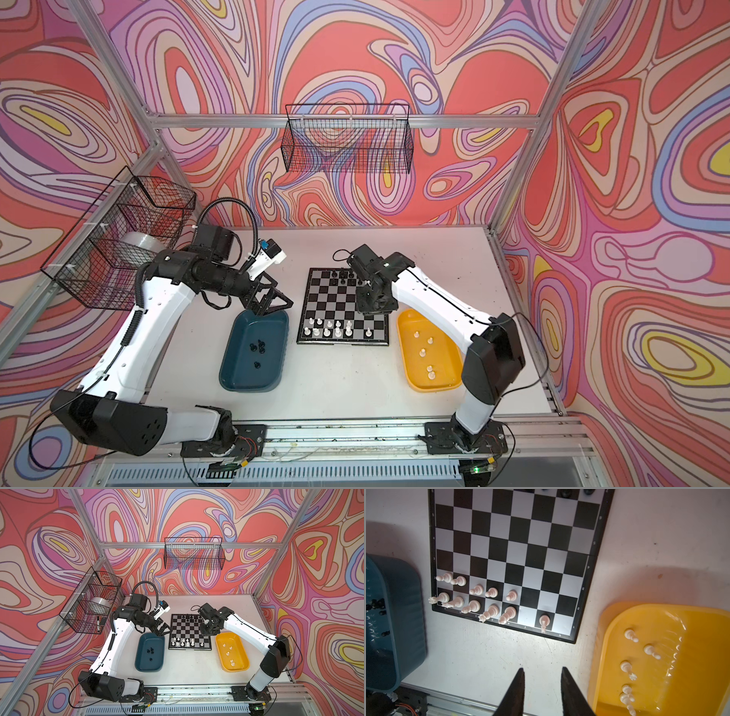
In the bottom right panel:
displacement to the board at pixel x=516, y=547, fingertip origin, gripper axes
Round it. Use a full sentence.

The gripper-frame move from the fingertips to the board at pixel x=516, y=547 is 4 centimetres left, 7 centimetres up and 16 centimetres forward.

